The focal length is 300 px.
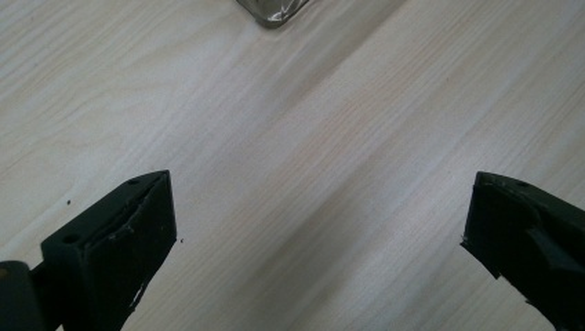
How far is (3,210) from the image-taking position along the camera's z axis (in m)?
0.145

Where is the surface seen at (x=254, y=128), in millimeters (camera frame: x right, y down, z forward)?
(-20, -19, 155)

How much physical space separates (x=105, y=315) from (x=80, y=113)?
0.129 meters

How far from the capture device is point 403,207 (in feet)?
0.495

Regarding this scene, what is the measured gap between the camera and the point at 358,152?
0.154 meters

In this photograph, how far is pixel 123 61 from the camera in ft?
0.520

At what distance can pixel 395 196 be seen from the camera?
0.151 m

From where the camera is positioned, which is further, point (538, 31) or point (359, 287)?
point (538, 31)

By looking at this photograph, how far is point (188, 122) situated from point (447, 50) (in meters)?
0.146

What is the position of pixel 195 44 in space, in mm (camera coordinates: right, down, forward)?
(-53, -65, 161)

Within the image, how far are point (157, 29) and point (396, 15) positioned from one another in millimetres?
132

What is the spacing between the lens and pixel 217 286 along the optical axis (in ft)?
0.467

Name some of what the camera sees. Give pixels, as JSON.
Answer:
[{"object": "basket", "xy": [272, 13]}]

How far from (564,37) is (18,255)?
12.18 inches

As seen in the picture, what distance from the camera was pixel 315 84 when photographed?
0.159 metres

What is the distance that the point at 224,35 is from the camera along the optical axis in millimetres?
162
